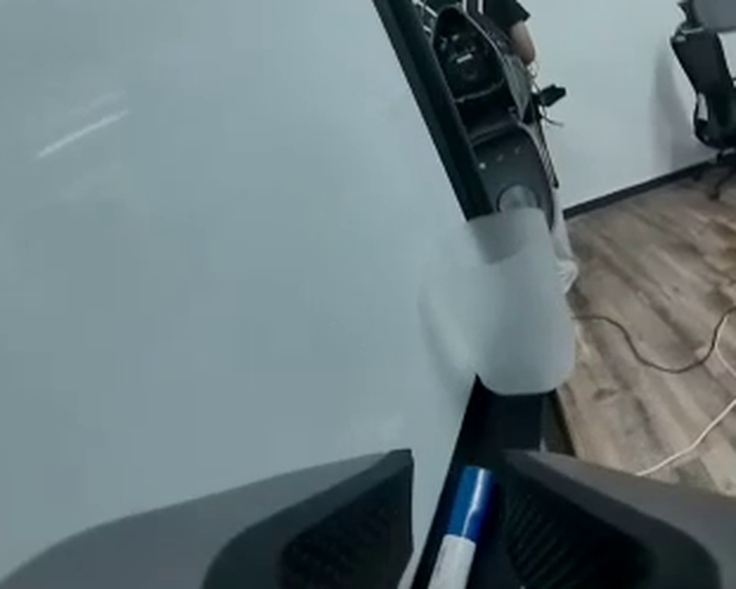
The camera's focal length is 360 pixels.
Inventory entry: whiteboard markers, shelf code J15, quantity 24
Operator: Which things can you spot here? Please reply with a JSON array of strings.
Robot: ["whiteboard", "black ledge", "blue and white marker", "frosted cup-like object", "gripper jaws", "black equipment", "partly visible person", "office chair", "dark cable", "white cable", "wood-look floor", "wall"]
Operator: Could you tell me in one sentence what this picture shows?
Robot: A gripper's two dark jaws reach toward a blue and white marker on the black ledge of a whiteboard, with a frosted cup-like object farther along, and a person, a chair and cables on a wood-look floor in the background.
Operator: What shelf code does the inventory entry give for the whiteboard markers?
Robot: Shelf code J15
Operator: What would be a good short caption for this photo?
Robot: A gripper approaches a blue and white marker on a whiteboard ledge.
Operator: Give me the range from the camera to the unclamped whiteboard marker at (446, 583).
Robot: 140mm.
